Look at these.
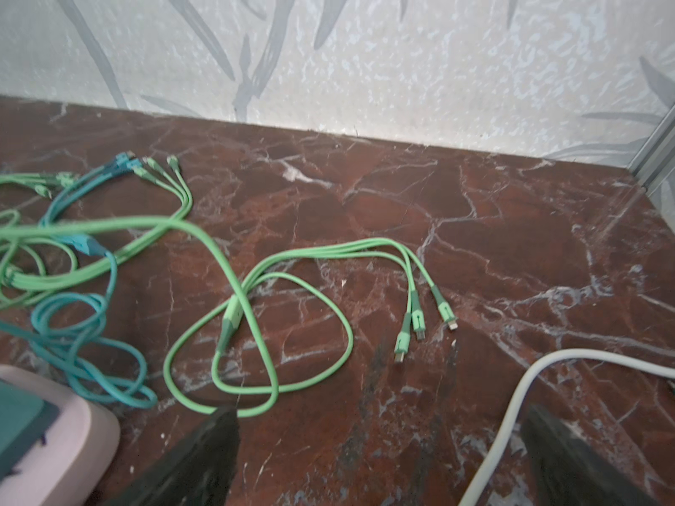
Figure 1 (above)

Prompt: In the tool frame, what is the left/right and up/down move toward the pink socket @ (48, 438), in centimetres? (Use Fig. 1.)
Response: Left: 16.6 cm / down: 5.6 cm.

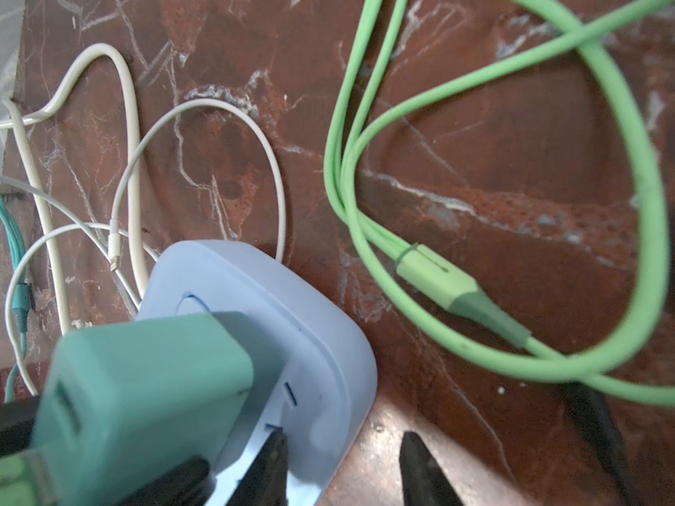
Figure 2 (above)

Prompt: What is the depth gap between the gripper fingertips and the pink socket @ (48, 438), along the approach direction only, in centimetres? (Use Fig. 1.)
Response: 3.0 cm.

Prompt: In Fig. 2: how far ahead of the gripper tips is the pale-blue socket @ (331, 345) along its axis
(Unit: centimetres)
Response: 1.3 cm.

